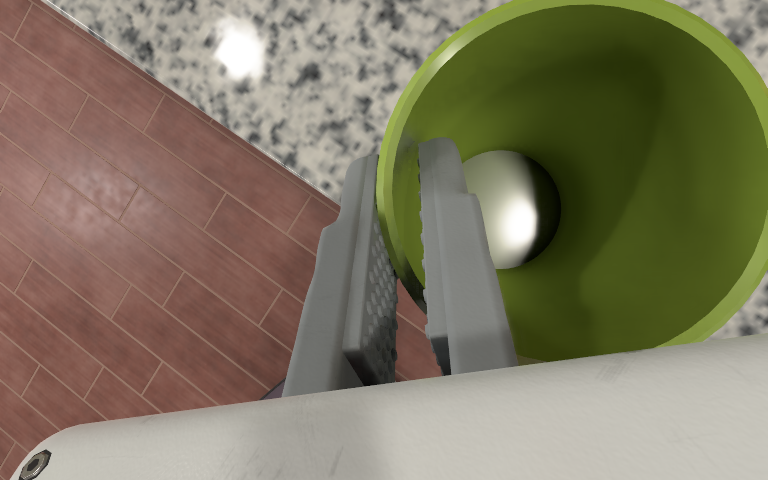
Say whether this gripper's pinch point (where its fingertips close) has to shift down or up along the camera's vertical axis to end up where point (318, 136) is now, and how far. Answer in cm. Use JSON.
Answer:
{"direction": "up", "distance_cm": 5.8}

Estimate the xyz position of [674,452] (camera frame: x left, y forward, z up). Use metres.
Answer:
(-0.025, 0.036, -0.019)

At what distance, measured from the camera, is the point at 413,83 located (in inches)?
3.95

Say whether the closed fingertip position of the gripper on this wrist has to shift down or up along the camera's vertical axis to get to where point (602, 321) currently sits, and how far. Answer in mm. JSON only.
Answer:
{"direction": "down", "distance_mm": 54}

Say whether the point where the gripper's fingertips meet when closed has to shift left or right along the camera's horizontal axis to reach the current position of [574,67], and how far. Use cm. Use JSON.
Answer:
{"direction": "right", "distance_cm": 4.9}

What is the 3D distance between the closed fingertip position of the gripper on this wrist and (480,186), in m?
0.092

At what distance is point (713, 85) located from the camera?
0.320 ft

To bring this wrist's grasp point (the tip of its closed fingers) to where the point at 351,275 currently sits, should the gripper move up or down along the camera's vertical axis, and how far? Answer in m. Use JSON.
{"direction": "down", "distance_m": 0.038}

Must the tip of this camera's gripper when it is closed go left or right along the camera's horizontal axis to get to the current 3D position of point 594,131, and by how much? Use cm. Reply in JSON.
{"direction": "right", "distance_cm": 7.0}

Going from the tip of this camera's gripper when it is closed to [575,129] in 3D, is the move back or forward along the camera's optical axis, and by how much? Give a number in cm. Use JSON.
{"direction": "forward", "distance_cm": 2.0}

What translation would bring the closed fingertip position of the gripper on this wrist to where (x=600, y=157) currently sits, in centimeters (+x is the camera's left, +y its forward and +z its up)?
(-7.7, 1.9, 0.2)

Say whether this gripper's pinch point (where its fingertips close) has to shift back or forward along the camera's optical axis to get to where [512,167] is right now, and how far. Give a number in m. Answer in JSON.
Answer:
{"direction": "forward", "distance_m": 0.078}

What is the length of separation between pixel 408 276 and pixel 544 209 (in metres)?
0.144

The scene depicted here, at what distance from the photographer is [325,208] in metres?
1.298

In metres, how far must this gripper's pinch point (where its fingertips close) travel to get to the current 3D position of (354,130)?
0.216

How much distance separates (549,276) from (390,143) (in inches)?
4.46

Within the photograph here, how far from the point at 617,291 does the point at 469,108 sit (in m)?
0.078

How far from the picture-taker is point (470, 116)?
15.5cm

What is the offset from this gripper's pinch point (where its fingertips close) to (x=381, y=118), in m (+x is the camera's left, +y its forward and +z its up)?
(0.010, 0.200, 0.071)

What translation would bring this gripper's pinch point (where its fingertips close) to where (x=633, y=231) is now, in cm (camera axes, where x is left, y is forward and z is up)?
(-7.9, 0.1, -2.7)
